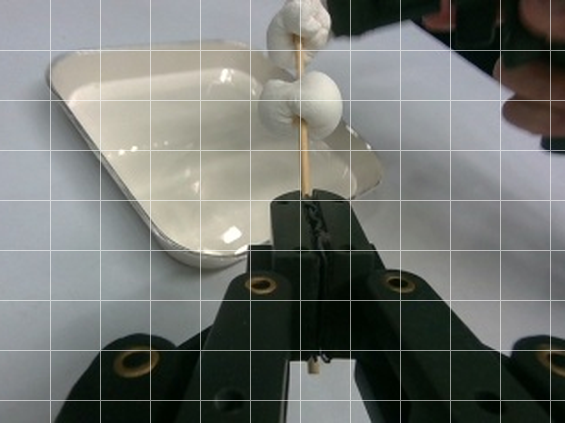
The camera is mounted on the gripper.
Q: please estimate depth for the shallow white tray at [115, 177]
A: That's 15.8 cm.
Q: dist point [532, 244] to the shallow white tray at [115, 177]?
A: I'd say 27.7 cm.
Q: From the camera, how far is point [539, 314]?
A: It's about 22.9 cm away.
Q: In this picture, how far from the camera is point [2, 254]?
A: Its depth is about 13.8 cm.
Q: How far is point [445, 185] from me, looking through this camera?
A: It's 28.4 cm away.
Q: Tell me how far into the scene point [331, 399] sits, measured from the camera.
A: Depth: 14.9 cm.
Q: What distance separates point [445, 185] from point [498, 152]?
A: approx 11.1 cm
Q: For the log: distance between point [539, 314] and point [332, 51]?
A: 27.5 cm or so.
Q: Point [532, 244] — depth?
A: I'd estimate 27.7 cm.
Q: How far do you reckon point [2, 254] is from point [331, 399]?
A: 13.6 cm
